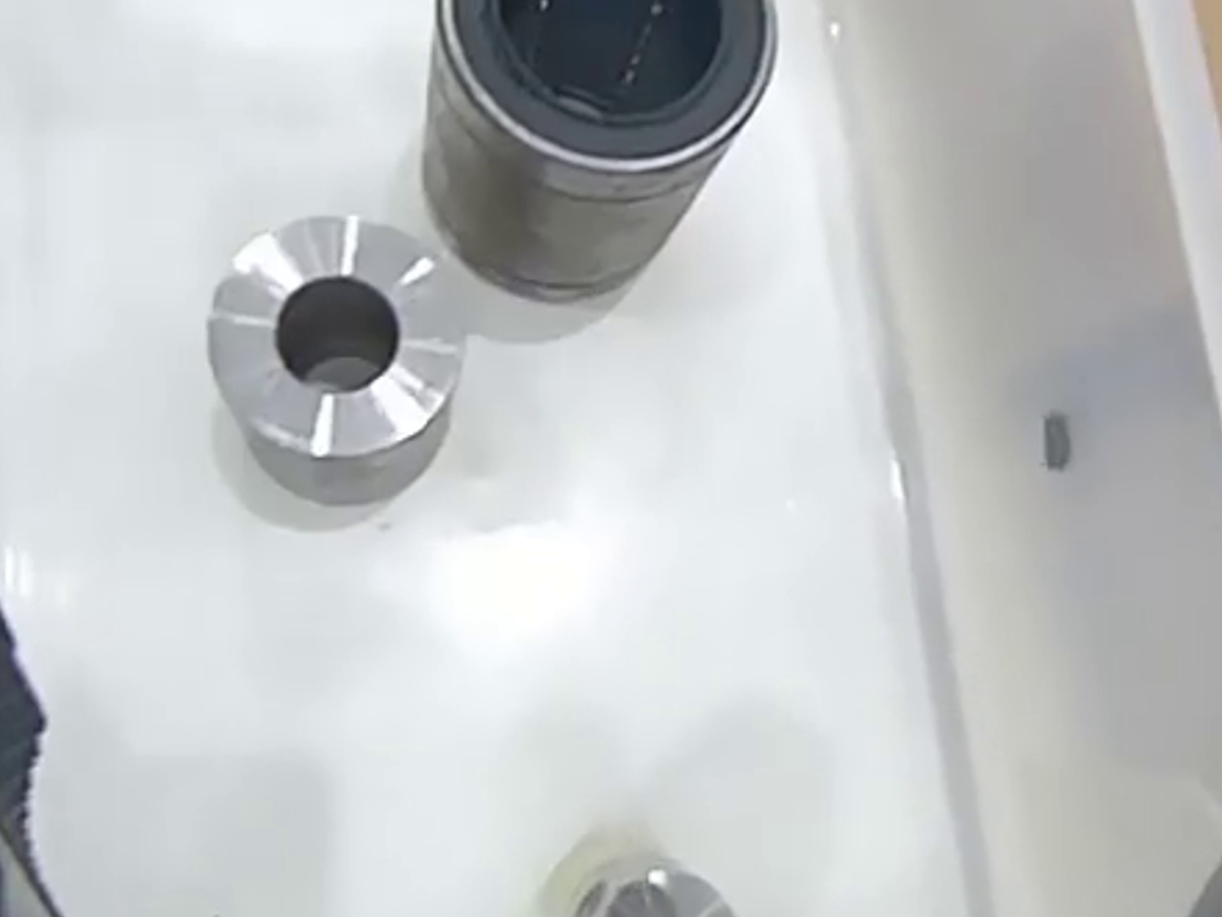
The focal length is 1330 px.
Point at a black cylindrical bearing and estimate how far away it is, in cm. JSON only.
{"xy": [608, 31], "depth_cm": 22.8}
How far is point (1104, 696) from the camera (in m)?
0.210
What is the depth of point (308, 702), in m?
0.234
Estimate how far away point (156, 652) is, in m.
0.231
